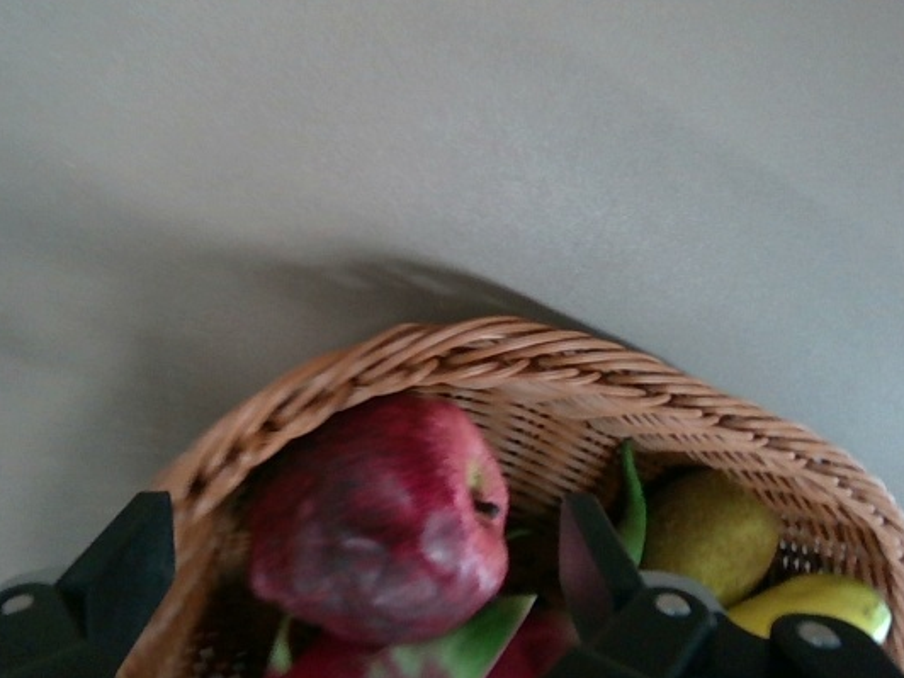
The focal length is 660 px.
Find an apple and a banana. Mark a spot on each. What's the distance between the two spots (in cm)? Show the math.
Apple: pixel (378, 514), depth ≈ 18.1 cm
Banana: pixel (838, 597), depth ≈ 25.4 cm
Offset in the image plane ≈ 18.5 cm
Depth offset = 25.4 − 18.1 = 7.3 cm
Straight-line distance = √(offset in the image plane² + depth offset²) = √(18.5² + 7.3²) = 19.9 cm
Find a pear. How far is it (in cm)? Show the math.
Pixel: (714, 534)
Edge pixels: (649, 505), (771, 560)
Apparent span = √((771 − 649)² + (560 − 505)²) = 134 px
True span ≈ 5.1 cm
Depth = focal length × true span / apparent span = 660 × 5.1 / 134 = 25.1 cm
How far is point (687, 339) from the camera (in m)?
0.288
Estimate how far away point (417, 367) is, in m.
0.196
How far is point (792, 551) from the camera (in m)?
0.277
